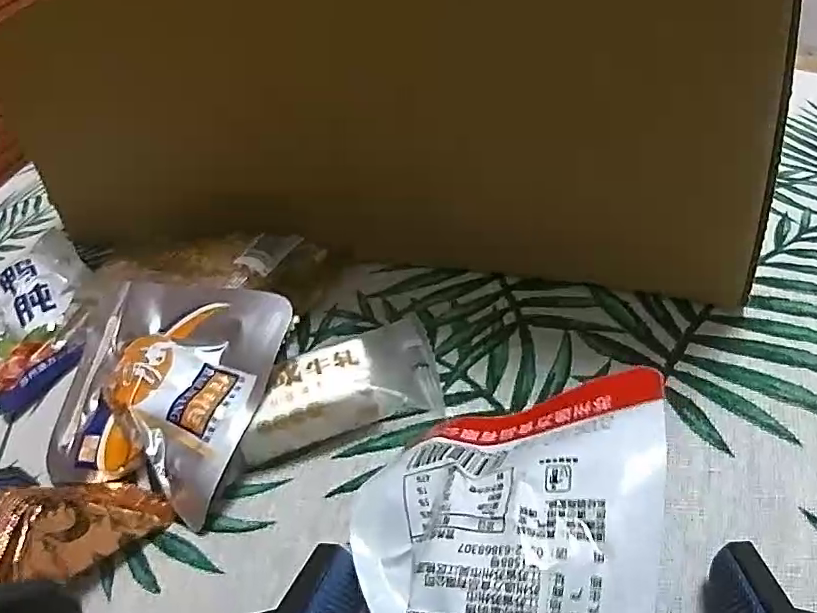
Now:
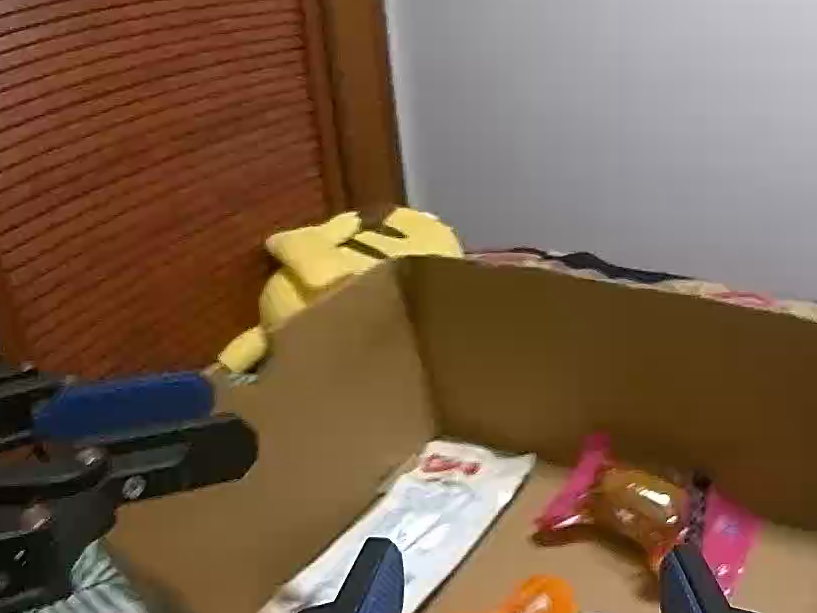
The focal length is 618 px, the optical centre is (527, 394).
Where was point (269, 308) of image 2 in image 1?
hidden
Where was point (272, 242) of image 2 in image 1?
hidden
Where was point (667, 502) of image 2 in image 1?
hidden
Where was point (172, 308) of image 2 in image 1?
hidden
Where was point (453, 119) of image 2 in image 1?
out of view
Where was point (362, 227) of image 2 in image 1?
hidden
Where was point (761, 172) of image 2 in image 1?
out of view
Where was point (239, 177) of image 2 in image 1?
out of view
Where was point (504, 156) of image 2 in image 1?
out of view
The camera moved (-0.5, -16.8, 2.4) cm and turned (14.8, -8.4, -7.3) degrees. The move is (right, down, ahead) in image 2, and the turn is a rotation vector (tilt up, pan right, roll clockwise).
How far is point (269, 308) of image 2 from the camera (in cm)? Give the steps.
Match in image 1: hidden, so can't triangulate
Estimated depth ≈ 92.5 cm
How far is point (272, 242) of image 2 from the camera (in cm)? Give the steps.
Match in image 1: hidden, so can't triangulate
Estimated depth ≈ 95.8 cm
